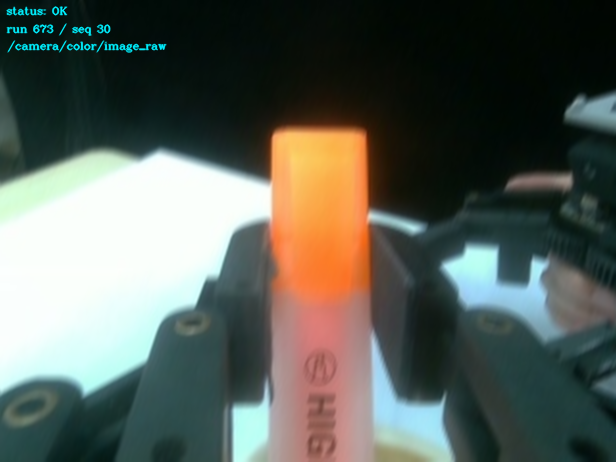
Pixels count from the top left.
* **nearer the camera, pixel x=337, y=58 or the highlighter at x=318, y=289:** The highlighter at x=318, y=289
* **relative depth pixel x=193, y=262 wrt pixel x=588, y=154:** 13 cm
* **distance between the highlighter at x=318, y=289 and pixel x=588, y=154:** 19 cm
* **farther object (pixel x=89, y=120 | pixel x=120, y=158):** Pixel x=89, y=120
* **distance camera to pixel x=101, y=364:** 24 cm
